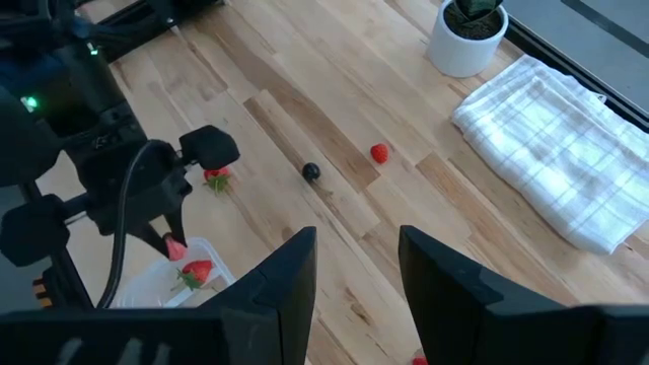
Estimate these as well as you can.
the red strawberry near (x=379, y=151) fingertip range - 363 mm.
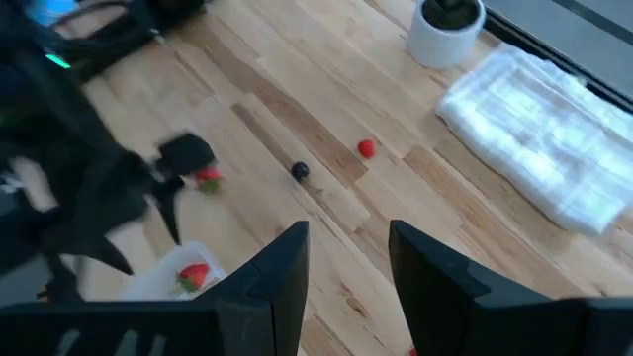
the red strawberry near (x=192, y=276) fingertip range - 354 mm.
